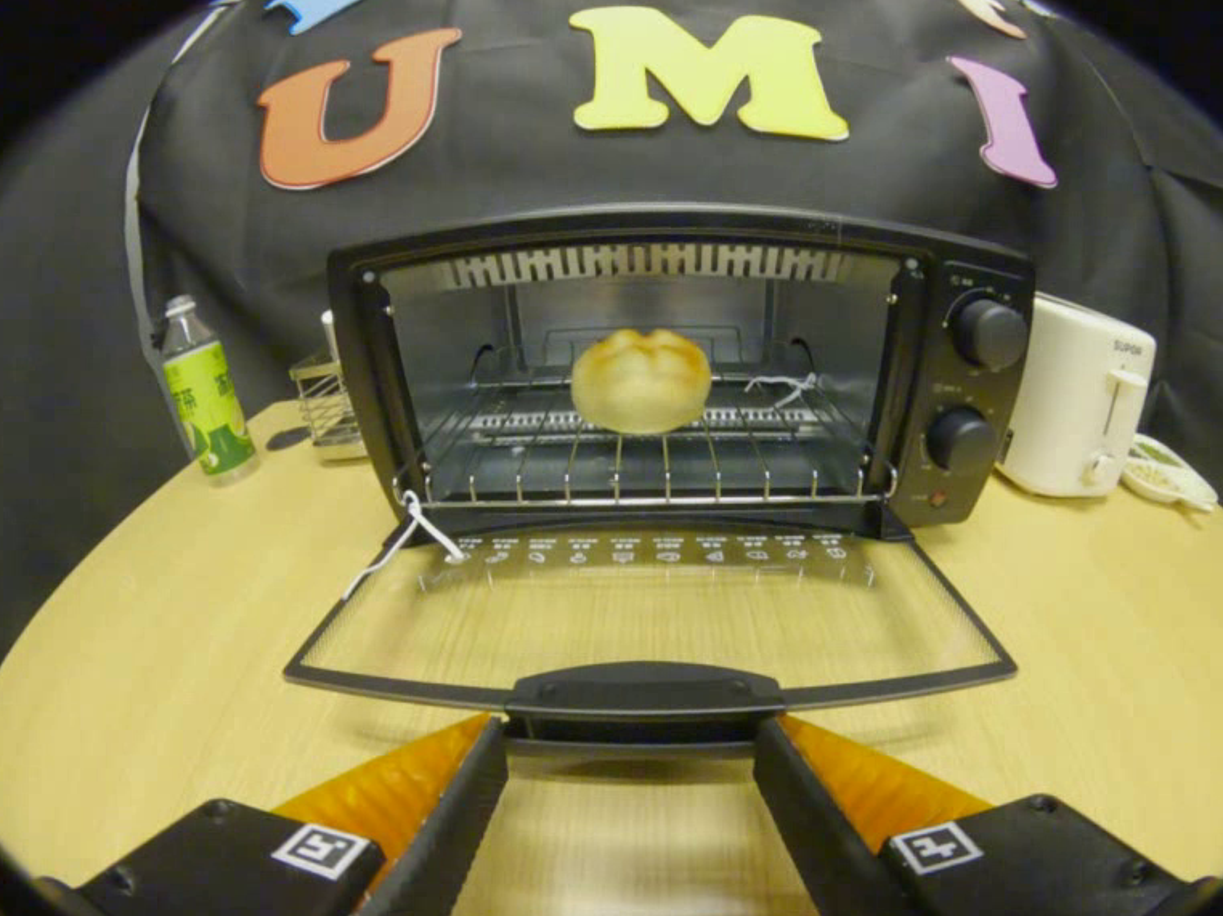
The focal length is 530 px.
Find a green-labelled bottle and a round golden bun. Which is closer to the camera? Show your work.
Green-labelled bottle: pixel (203, 390), depth ~ 32.1 cm
Round golden bun: pixel (639, 379), depth ~ 23.3 cm
Depths: 23.3 < 32.1
Answer: round golden bun
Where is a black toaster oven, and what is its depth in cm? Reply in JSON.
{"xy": [958, 384], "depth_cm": 20.6}
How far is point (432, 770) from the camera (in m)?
0.109
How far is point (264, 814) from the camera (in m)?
0.066
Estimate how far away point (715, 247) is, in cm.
18.5
